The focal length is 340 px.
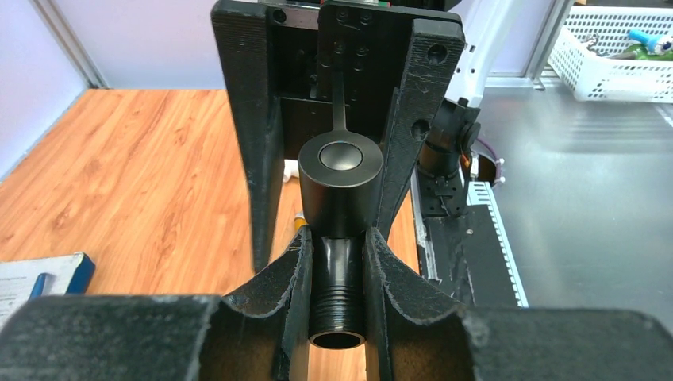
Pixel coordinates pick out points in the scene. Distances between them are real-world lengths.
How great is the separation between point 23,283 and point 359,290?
520 mm

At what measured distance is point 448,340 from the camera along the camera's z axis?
42 mm

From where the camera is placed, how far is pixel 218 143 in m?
0.643

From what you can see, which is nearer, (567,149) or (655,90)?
(567,149)

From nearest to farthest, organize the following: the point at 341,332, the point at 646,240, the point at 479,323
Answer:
the point at 479,323 < the point at 341,332 < the point at 646,240

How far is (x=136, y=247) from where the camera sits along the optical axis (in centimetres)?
49.9

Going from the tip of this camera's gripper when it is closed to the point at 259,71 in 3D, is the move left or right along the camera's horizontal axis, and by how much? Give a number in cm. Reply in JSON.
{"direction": "left", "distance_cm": 3.4}

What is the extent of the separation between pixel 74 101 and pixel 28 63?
0.329 ft

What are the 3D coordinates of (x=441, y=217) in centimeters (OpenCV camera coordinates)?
(15.0, 3.7, 51.9)

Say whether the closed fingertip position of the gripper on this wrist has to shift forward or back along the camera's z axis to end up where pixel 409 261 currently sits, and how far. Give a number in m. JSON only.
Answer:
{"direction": "forward", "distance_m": 0.327}

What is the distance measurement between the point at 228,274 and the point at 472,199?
1.252 ft

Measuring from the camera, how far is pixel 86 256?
0.458 m

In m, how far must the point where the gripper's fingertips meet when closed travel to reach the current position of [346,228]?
0.028

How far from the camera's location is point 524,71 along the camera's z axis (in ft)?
2.507

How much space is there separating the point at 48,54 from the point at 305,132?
0.830 metres

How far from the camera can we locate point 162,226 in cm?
52.2

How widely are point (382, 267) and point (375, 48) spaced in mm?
99

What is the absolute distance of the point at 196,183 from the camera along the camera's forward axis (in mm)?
579

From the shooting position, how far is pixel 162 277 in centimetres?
46.6

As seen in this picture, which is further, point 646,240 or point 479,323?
point 646,240

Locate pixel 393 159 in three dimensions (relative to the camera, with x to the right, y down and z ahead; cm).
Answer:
(2.3, -1.6, 15.7)

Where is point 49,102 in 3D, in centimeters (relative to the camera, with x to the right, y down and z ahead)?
(-61.4, -19.0, 71.0)

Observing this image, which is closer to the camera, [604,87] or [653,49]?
[604,87]

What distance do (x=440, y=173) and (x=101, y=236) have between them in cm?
53.0

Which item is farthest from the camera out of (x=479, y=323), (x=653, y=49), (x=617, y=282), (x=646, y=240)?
(x=653, y=49)

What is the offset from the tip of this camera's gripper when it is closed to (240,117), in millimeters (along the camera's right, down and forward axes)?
(-44, -51, 3)

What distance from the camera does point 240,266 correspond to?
0.476 m
